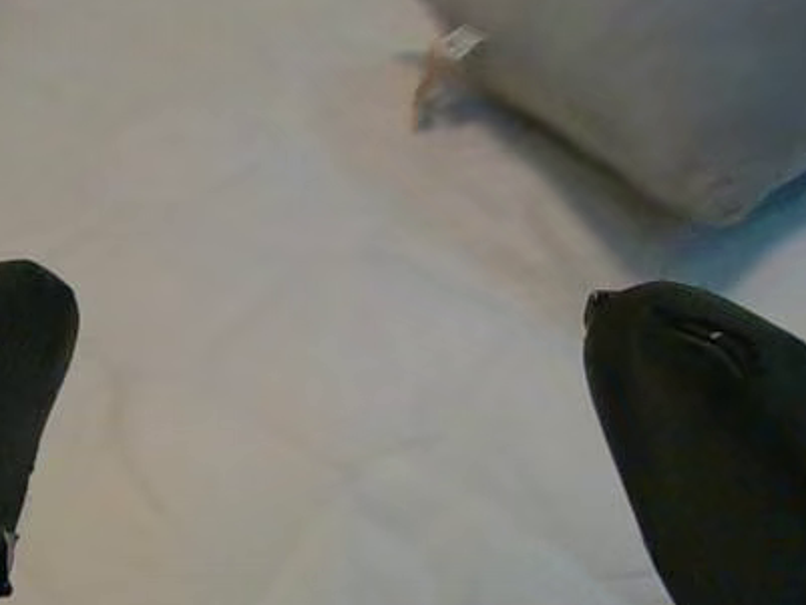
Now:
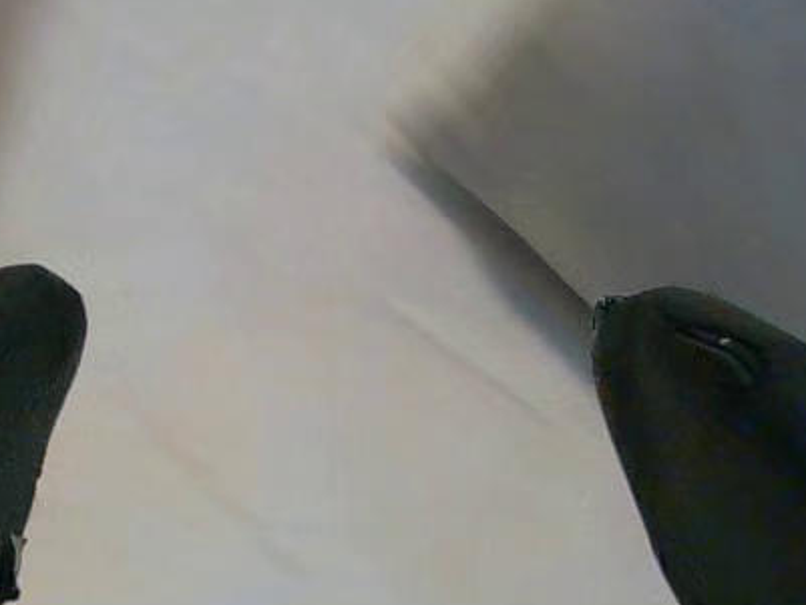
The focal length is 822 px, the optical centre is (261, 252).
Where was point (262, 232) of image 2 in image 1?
[95, 171]
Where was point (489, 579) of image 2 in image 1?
[213, 339]
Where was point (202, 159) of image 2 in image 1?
[58, 135]
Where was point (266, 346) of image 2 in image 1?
[87, 238]
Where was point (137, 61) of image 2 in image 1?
[20, 80]
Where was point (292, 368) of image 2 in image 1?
[103, 247]
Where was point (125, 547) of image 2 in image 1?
out of view
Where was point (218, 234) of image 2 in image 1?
[64, 178]
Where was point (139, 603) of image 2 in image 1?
out of view
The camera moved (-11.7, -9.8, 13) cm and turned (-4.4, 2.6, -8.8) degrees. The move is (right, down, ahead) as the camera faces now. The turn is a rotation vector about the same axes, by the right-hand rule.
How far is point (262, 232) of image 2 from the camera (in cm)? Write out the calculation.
Match in image 1: (95, 171)
Lens distortion: small
Without the rotation = (95, 171) rotated by (4.4, -2.6, 8.8) degrees = (73, 78)
Disparity in x = 73 - 262 = -189 px
Pixels from centre = 73 - 261 = -188 px
Depth = (focal length * move right - pixels from centre * move ahead) / disparity = (822 * (-11.7) - (-188) * 13) / (-189) = (-9617.4 - (-2444)) / (-189) = -7173.4 / (-189) = 38.0 cm
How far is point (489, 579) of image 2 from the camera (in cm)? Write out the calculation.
Match in image 1: (213, 339)
Lens distortion: small
Without the rotation = (213, 339) rotated by (4.4, -2.6, 8.8) degrees = (168, 265)
Disparity in x = 168 - 489 = -321 px
Pixels from centre = 168 - 261 = -93 px
Depth = (focal length * move right - pixels from centre * move ahead) / disparity = (822 * (-11.7) - (-93) * 13) / (-321) = (-9617.4 - (-1209)) / (-321) = -8408.4 / (-321) = 26.2 cm
